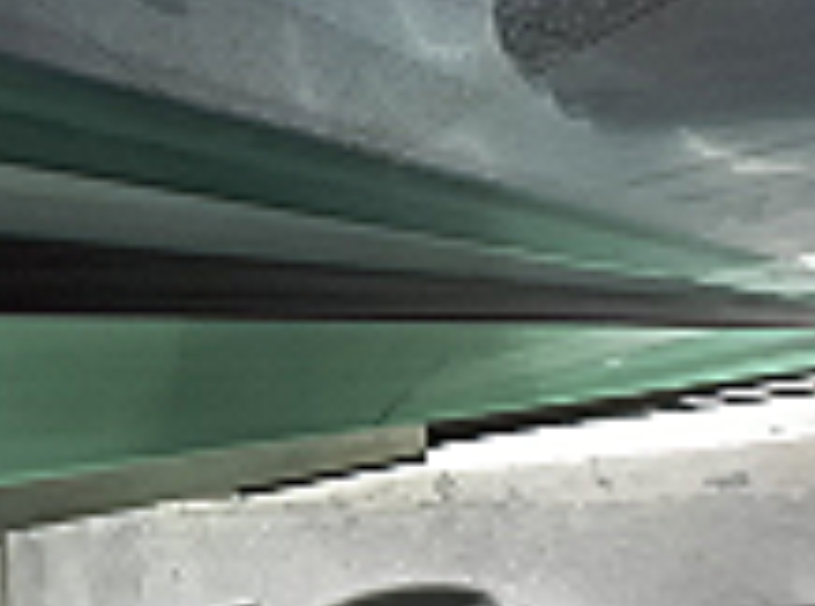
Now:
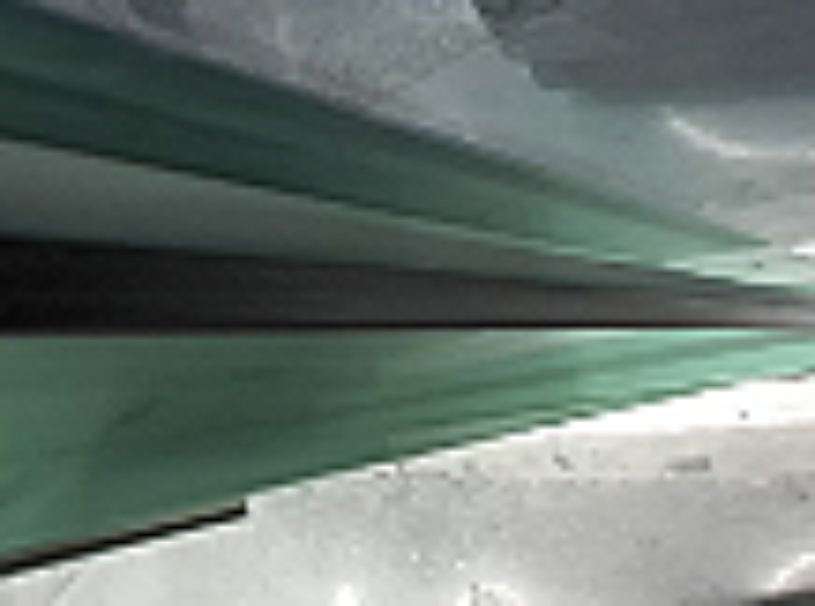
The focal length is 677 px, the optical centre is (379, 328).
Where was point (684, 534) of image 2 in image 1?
[727, 549]
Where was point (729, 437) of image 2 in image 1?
[762, 452]
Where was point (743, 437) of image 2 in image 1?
[777, 451]
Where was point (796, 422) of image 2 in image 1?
out of view
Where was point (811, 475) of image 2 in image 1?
out of view
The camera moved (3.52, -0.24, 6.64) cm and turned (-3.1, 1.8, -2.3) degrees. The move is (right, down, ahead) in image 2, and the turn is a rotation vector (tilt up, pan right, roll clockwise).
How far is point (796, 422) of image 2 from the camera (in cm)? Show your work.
In image 1: out of view, so can't triangulate
Depth by eye ≈ 82.8 cm
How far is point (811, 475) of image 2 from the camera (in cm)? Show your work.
In image 1: out of view, so can't triangulate
Depth by eye ≈ 81.9 cm
